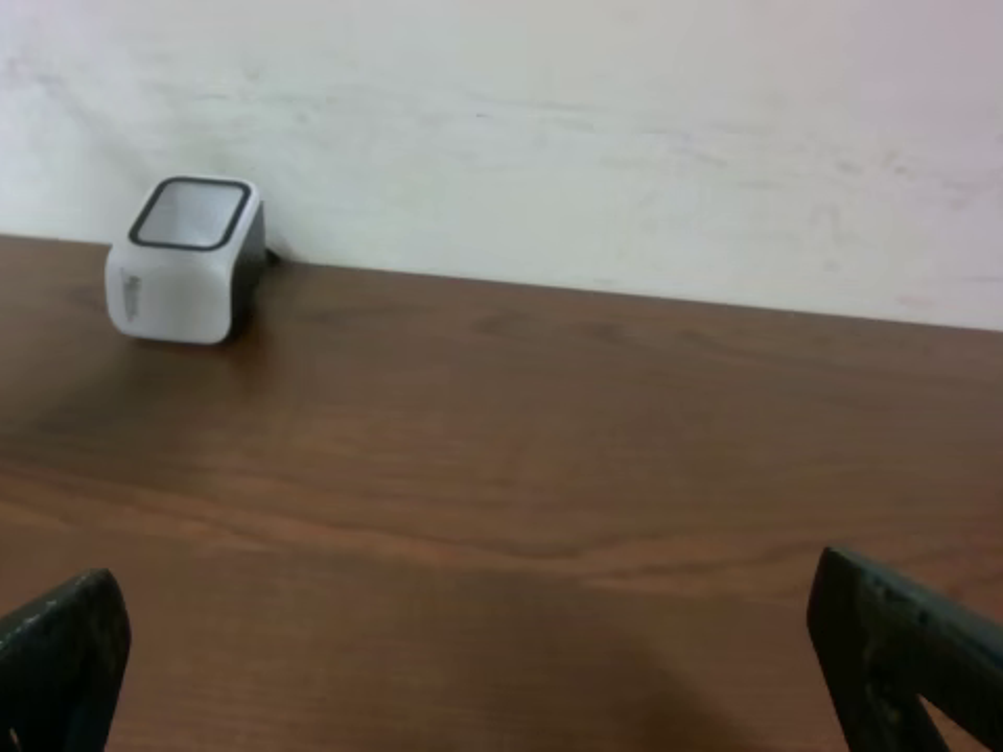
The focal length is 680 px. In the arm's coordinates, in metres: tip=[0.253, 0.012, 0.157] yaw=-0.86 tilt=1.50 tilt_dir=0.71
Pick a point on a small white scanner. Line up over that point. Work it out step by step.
Small white scanner: at (184, 260)
Where the gripper would land: below the image
Offset right in the image ≈ -0.180 m
Offset up in the image ≈ 0.366 m
Image right, in the arm's axes = (cos(yaw), sin(yaw)) = (cos(-0.86), sin(-0.86)) = (0.652, -0.758)
Image up, in the arm's axes = (-sin(yaw), cos(yaw)) = (0.758, 0.652)
Move = offset right × image right + offset up × image up = -0.180 × (0.652, -0.758) + 0.366 × (0.758, 0.652) = (0.160, 0.375) m
New position = tip + move = (0.253, 0.012) + (0.160, 0.375) = (0.413, 0.387) m
Length of the move = √(0.160² + 0.375²) = 0.408 m
Lined up to begin with (within 0.02 m)? 0.408 ≥ 0.02, so no
